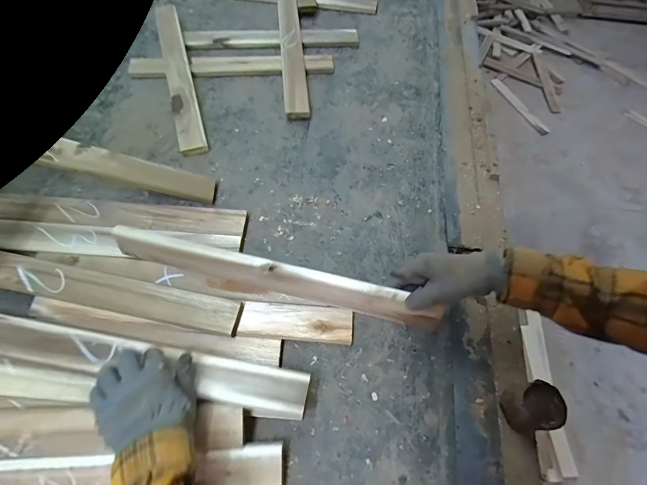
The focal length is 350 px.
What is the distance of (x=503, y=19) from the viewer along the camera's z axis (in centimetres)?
208.7

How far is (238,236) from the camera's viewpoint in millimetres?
555

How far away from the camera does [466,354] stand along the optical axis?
1.653 feet

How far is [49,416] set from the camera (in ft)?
1.38

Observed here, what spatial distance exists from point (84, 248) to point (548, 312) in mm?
651

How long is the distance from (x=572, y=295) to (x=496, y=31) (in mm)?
2229

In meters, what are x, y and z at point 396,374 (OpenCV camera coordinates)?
(0.102, 0.185, 0.487)

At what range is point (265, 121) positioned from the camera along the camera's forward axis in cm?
71.2

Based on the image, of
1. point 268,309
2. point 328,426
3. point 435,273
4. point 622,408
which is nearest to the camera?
point 435,273

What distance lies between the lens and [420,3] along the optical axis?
0.91 metres

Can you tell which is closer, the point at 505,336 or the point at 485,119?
the point at 505,336

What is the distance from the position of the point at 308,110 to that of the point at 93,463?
644 mm

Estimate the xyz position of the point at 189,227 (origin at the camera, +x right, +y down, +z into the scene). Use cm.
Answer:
(-21.8, -2.6, 56.3)

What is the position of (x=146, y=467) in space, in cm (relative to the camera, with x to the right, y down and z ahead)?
(-15.8, 20.1, 31.3)

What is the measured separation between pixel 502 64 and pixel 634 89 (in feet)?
2.80

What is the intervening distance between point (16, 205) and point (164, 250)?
304 mm

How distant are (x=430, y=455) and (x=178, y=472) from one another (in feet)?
0.99

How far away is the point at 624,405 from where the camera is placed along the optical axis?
1.23 m

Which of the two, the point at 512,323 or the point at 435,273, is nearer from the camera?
the point at 435,273

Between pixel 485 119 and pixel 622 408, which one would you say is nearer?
pixel 485 119

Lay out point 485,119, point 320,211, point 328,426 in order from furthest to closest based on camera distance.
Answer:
point 485,119 → point 320,211 → point 328,426

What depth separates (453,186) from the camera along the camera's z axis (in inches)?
25.46

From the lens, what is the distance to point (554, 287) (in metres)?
0.37
